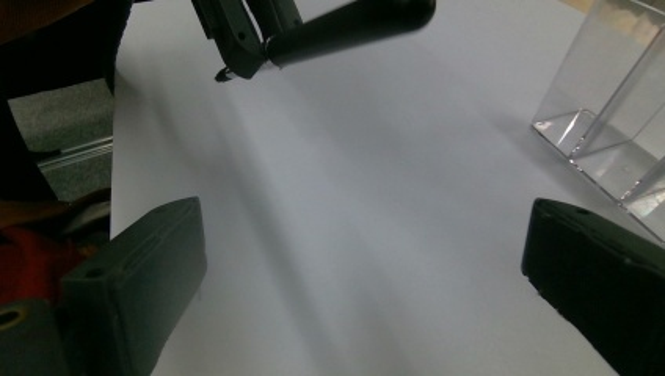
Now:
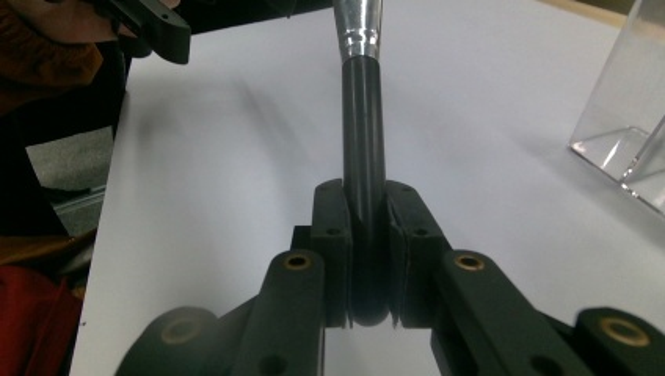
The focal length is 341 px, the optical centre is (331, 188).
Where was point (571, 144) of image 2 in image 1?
[534, 123]
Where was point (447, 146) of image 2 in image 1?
[428, 121]
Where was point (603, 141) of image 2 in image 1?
[560, 121]
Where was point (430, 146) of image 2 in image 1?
[413, 121]
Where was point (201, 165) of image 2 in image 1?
[202, 134]
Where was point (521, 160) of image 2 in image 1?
[491, 136]
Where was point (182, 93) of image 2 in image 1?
[174, 60]
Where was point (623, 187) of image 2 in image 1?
[571, 162]
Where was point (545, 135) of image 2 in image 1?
[513, 114]
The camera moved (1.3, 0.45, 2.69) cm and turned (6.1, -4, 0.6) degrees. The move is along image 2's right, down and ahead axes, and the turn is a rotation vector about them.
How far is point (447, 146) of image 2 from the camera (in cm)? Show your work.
Same point in image 1: (428, 121)
Lens distortion: small
Corrected for the turn = (428, 121) rotated by (-6.1, 4, -0.6) degrees = (452, 156)
Parallax in y = 156 - 146 = 10 px
Pixels from centre = 156 - 188 = -32 px
Depth = (focal length × move down - pixels from centre × move ahead) / parallax = (341 × 0.45 - (-32) × 2.69) / 10 = (153.45 - (-86.08)) / 10 = 239.53 / 10 = 24.0 cm
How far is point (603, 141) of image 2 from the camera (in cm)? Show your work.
Same point in image 1: (560, 121)
Lens distortion: small
Corrected for the turn = (560, 121) rotated by (-6.1, 4, -0.6) degrees = (592, 153)
Parallax in y = 153 - 141 = 12 px
Pixels from centre = 153 - 188 = -35 px
Depth = (focal length × move down - pixels from centre × move ahead) / parallax = (341 × 0.45 - (-35) × 2.69) / 12 = (153.45 - (-94.15)) / 12 = 247.6 / 12 = 20.6 cm
